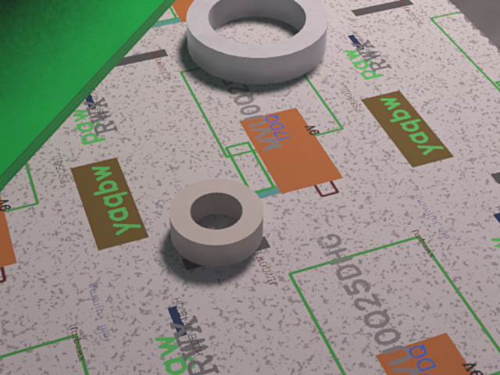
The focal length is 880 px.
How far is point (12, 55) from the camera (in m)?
0.661
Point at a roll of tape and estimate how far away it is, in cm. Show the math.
Position in the image: (257, 57)
Opposite edges: (187, 42), (326, 42)
Span in pixels = 326 - 187 = 139 px
True span ≈ 10.5 cm
Distance = focal length × true span / span in pixels = 880 × 10.5 / 139 = 66.5 cm
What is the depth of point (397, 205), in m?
0.562
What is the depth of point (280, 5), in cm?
70.9
